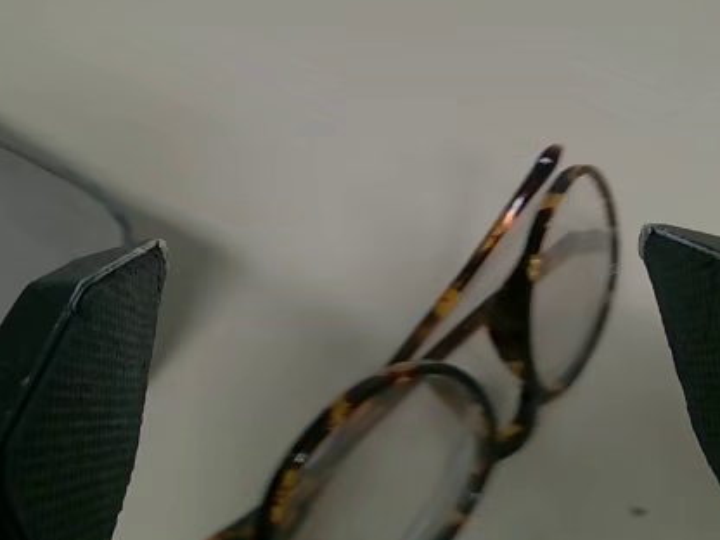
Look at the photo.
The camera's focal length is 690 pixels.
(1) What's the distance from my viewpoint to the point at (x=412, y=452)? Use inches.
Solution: ~6.1 inches
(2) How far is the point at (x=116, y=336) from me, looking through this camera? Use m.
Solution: ~0.081 meters
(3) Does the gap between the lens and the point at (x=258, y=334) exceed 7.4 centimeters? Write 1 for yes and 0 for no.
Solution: 1
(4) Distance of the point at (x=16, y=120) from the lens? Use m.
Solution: ~0.244 meters
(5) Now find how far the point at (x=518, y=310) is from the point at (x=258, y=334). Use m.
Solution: ~0.066 meters
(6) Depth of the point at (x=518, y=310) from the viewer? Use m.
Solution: ~0.144 meters
